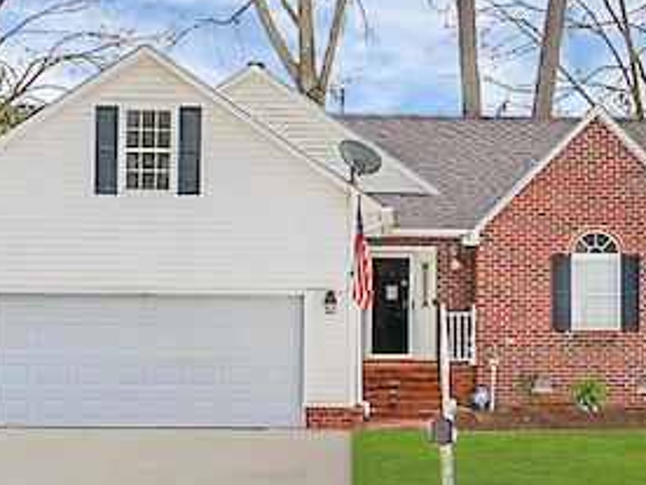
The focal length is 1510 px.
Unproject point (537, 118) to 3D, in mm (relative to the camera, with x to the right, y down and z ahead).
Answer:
(4229, -2448, 29543)

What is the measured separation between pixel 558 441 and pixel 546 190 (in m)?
5.28

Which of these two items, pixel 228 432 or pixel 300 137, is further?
pixel 300 137

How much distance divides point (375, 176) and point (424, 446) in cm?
716

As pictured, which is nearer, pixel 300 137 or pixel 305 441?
pixel 305 441

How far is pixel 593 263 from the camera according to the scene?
24232 millimetres

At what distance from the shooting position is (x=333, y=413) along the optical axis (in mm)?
22126

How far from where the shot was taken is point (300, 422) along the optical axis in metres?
22.2

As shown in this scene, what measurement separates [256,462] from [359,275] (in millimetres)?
4246

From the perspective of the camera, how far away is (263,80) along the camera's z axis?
26382 mm

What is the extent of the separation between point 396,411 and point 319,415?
2024mm

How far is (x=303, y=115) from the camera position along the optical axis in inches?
1040

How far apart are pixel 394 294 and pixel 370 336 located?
81 cm

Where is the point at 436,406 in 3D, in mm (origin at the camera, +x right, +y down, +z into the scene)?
(1785, 2570, 23747)

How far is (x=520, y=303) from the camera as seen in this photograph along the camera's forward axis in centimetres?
2407

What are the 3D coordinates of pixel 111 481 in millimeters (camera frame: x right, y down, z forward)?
(-2392, 2704, 17515)

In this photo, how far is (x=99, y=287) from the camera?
22.3 m

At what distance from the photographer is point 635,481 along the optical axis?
55.8 ft

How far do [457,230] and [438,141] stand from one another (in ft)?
12.4

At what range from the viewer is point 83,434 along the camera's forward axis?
70.5ft
